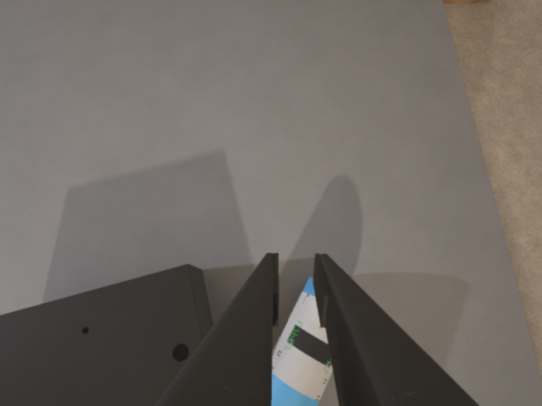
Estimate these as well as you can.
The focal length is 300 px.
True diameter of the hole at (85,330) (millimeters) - 6 mm
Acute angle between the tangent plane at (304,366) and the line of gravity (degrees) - 89 degrees
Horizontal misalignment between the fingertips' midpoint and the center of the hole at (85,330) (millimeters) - 168 mm
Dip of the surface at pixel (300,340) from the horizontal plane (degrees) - 28 degrees
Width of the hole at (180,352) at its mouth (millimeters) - 13 mm
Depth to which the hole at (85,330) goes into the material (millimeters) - 6 mm
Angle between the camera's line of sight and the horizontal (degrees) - 72 degrees
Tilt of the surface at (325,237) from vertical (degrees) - 90 degrees
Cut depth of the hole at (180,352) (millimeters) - 5 mm
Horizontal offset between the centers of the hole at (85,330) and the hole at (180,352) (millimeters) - 81 mm
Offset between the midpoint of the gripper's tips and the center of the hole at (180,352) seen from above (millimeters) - 100 mm
